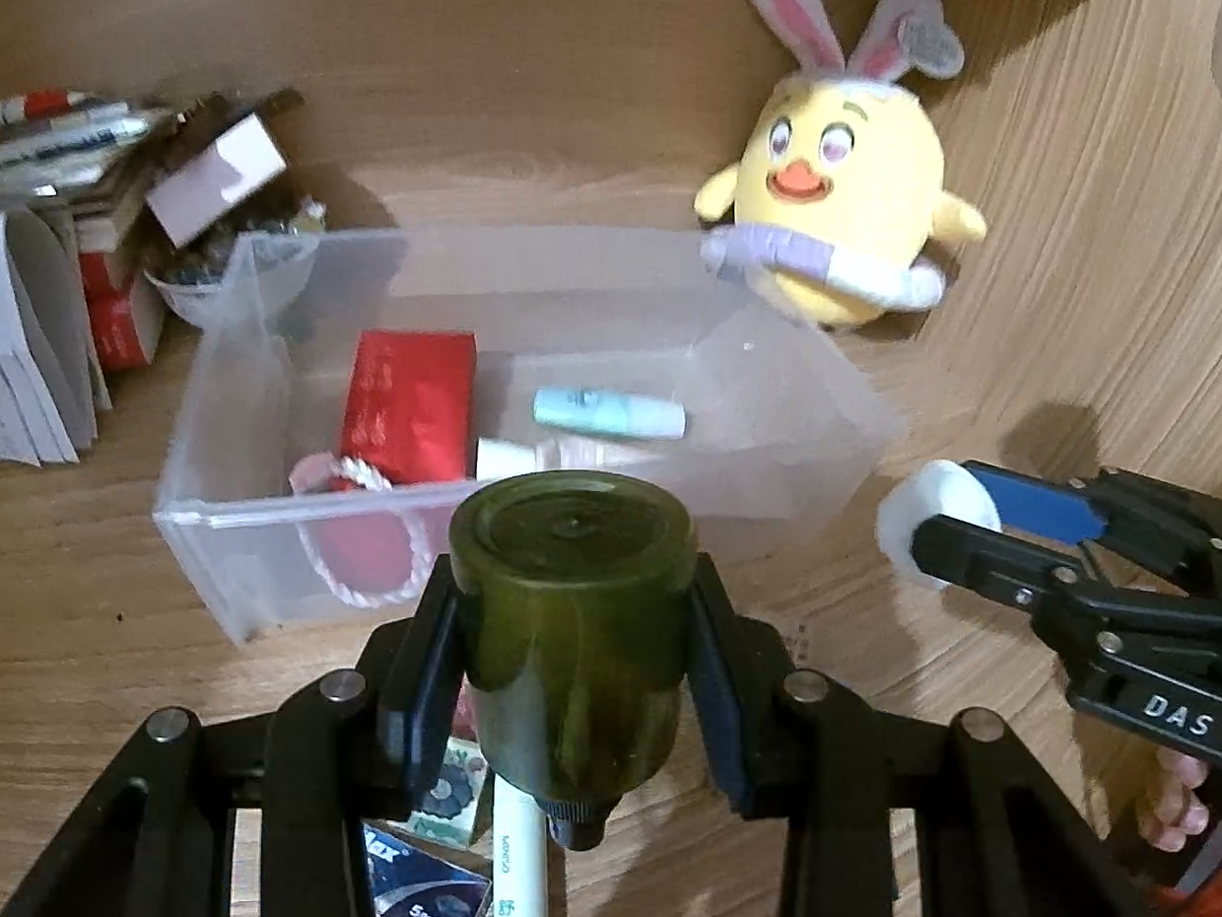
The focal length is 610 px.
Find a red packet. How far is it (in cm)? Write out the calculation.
Position in the image: (410, 403)
Opposite edges: (346, 405), (471, 410)
Apparent size = √((471 − 346)² + (410 − 405)²) = 125 px
Actual size ≈ 5.6 cm
Depth = focal length × actual size ÷ apparent size = 610 × 5.6 ÷ 125 = 27.3 cm
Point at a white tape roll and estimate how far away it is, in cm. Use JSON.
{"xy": [935, 488], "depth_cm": 16.1}
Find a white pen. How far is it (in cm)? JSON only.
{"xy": [520, 916], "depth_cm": 12.7}
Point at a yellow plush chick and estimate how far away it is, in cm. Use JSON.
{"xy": [844, 196], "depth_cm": 32.6}
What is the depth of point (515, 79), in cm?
34.2
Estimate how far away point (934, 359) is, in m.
0.41
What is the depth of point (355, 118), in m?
0.32
